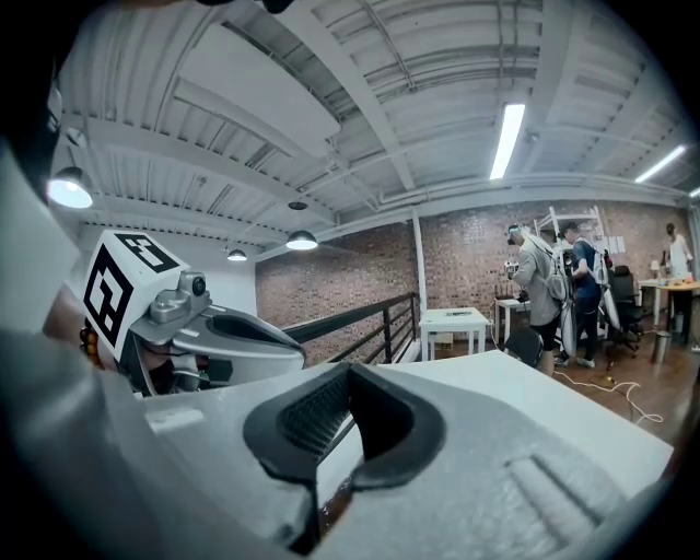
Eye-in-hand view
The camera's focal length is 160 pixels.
I'd like to know the distance between the surface at [199, 267] and the surface at [375, 148]. Answer in feet. Format: JSON
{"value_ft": 16.5}
Please tell me the depth of the surface at [199, 267] as seen from the camera. Answer in feet. Format: JSON
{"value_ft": 11.8}
The surface at [446, 345] — depth, in feet? Format: JSON
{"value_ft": 7.5}
Assess if the surface at [283, 272] is at a larger distance from the camera than the surface at [375, 148]. Format: JSON
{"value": true}
From where this photo was taken, how far away is the surface at [334, 268], in feet? Format: JSON
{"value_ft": 11.9}
